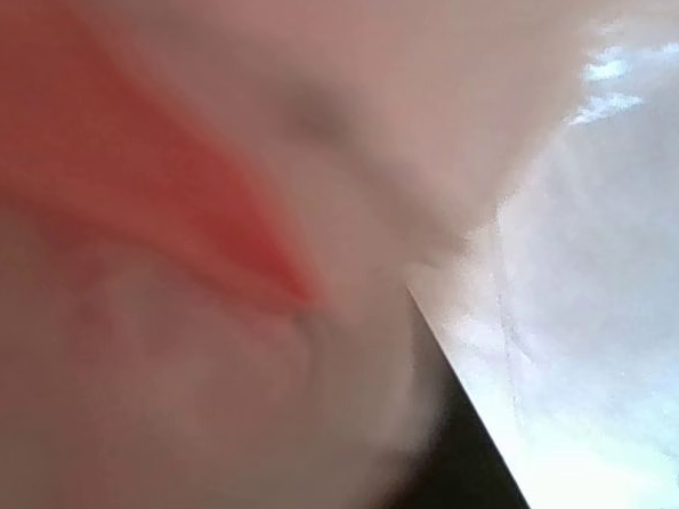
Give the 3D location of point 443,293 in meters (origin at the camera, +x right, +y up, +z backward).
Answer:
(0.070, -0.027, -0.551)

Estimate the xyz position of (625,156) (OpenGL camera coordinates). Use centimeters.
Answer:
(18.9, 6.7, -52.9)

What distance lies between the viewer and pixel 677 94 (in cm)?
50.5

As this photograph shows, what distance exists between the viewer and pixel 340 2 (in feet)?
1.158

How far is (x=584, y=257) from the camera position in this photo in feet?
1.953

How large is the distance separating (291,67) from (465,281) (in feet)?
0.801

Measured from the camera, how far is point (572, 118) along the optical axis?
18.97 inches

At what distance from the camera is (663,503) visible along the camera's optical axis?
100.1cm

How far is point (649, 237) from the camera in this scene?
2.012ft

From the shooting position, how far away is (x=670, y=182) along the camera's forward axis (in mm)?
572

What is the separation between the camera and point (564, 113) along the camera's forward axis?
47.6 cm

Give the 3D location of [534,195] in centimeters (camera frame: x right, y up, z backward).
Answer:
(12.7, 4.1, -51.9)

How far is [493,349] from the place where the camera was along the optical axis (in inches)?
25.15

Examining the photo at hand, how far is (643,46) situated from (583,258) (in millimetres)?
184
